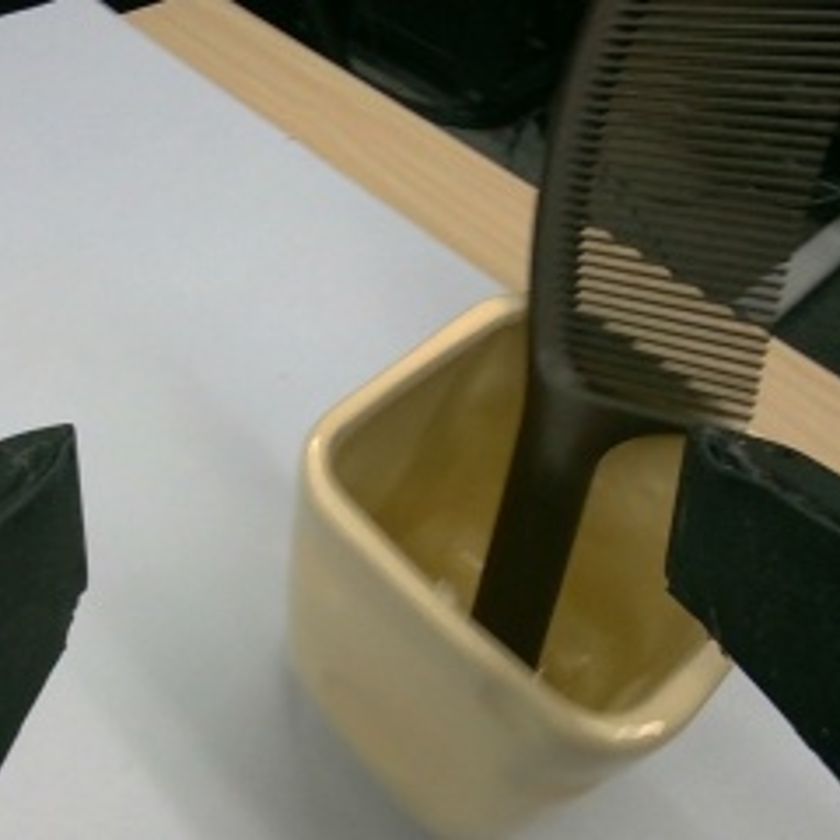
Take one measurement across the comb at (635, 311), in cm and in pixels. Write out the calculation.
Real size ~ 4.6 cm
Edge pixels: (534, 280), (764, 352)
Apparent size = sqrt((764 - 534)**2 + (352 - 280)**2) = 241 px
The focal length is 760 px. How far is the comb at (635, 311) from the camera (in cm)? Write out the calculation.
Depth = focal length * real size / apparent size = 760 * 4.6 / 241 = 14.5 cm
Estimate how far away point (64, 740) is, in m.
0.214
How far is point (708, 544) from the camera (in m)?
0.090
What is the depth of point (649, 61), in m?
0.140
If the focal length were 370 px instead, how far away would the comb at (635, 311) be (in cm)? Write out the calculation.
Depth = focal length * real size / apparent size = 370 * 4.6 / 241 = 7.1 cm
